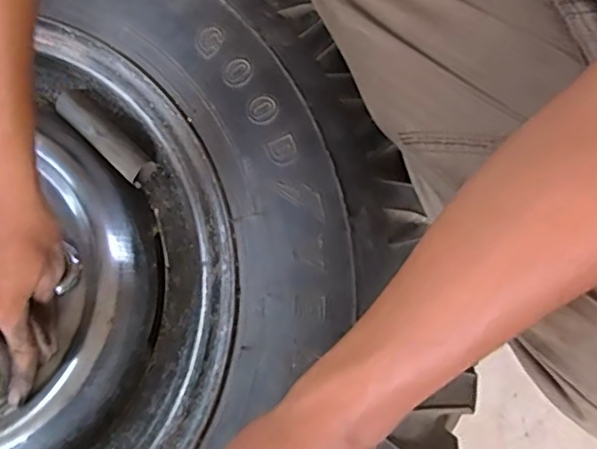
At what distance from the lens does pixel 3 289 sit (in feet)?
1.19

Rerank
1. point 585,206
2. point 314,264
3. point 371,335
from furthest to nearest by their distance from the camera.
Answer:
point 314,264 → point 371,335 → point 585,206

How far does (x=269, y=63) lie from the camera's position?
1.417 feet

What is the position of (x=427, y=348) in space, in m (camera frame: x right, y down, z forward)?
(0.063, 0.061, 0.327)

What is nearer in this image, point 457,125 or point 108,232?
point 457,125

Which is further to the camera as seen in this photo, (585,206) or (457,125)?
(457,125)

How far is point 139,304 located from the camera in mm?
444

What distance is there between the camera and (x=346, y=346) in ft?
1.15

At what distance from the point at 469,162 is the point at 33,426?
340 mm

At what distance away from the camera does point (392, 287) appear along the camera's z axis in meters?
0.34

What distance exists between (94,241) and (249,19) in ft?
0.70

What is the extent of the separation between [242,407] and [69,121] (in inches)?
10.39

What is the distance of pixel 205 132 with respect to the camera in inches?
17.37

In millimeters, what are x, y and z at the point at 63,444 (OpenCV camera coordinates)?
(-171, 158, 415)

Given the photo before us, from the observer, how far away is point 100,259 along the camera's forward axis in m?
0.43

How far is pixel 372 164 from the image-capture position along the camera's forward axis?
44.2cm

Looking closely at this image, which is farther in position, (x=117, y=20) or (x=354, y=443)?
(x=117, y=20)

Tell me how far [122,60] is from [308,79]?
154 mm

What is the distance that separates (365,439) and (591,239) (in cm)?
16.4

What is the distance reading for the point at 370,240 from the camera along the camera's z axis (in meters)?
0.43

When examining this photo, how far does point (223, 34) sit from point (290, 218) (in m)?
0.15

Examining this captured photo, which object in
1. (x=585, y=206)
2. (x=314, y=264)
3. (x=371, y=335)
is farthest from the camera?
(x=314, y=264)

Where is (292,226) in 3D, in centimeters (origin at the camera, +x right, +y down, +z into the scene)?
(-0.6, 0.0, 42.2)
